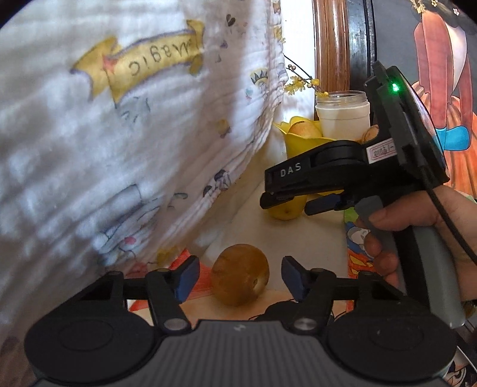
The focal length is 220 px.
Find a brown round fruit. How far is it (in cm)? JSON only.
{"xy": [241, 272], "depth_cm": 15.4}
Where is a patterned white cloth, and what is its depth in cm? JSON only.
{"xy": [134, 109], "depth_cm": 6.1}
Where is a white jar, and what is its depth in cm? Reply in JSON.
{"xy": [343, 112], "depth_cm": 24.8}
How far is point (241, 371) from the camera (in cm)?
4.2
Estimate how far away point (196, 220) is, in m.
0.161
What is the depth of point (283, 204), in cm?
25.0
